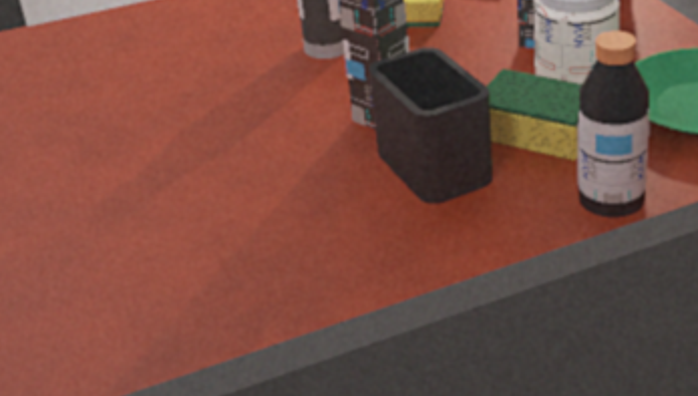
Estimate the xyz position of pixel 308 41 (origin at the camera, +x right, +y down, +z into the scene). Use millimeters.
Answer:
(-42, -164, 1142)

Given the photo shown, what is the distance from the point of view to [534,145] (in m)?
0.95

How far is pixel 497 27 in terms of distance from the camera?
1.17 m

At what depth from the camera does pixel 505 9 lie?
3.942 ft

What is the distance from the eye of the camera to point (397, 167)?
0.94 metres

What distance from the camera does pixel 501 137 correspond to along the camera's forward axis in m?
0.97

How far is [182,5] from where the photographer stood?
4.239 ft

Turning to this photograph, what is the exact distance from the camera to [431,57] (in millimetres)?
954

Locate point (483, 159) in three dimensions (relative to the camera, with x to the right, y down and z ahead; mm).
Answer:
(112, -32, 907)

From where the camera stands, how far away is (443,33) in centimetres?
116.7

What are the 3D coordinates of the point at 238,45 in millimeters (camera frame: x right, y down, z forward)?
(-119, -166, 1191)

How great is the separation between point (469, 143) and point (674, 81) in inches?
10.22

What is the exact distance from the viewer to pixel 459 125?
877mm
